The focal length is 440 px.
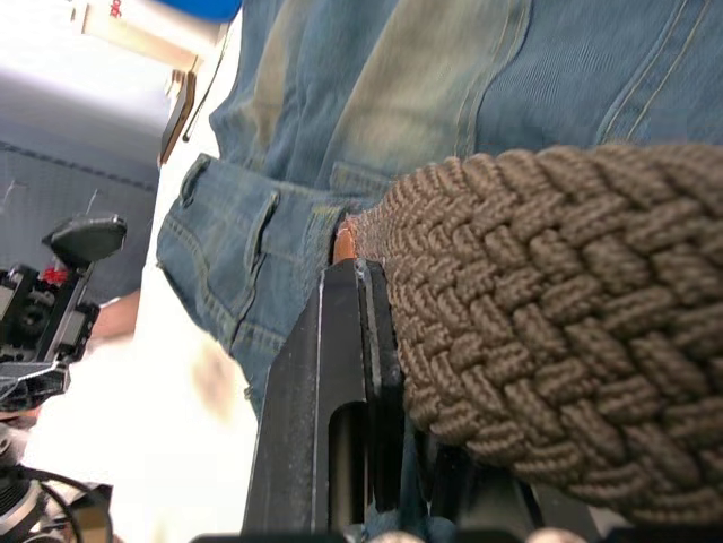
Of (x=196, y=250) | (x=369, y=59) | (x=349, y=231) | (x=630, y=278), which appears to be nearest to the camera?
(x=630, y=278)

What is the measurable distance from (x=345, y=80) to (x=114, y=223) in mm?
159

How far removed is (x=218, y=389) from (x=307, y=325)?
31.7cm

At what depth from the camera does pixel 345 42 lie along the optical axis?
24.1 cm

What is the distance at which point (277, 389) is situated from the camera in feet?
0.206

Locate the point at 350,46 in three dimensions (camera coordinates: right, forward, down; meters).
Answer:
(-0.006, 0.240, -0.120)

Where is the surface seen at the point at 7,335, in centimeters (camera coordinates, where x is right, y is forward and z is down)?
(-19.3, 23.7, 3.7)

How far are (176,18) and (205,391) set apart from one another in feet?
1.584

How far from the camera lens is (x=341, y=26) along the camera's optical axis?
9.52 inches

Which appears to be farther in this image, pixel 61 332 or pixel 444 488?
pixel 61 332

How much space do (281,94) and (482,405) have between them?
0.279 meters

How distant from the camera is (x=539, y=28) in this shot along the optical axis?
0.165 m

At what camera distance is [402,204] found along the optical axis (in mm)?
71

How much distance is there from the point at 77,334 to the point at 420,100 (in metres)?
0.223

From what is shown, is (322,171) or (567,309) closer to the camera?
(567,309)

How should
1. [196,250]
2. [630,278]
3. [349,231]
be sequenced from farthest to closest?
[196,250], [349,231], [630,278]

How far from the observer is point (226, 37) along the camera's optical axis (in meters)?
0.569

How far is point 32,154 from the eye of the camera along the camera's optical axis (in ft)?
2.775

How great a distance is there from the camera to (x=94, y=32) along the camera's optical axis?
618mm

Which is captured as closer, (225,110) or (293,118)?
(293,118)

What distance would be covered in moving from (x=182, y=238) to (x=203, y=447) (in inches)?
6.81

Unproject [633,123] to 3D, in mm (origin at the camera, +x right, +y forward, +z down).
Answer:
(83, 133, -44)

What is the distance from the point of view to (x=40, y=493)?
1.085ft
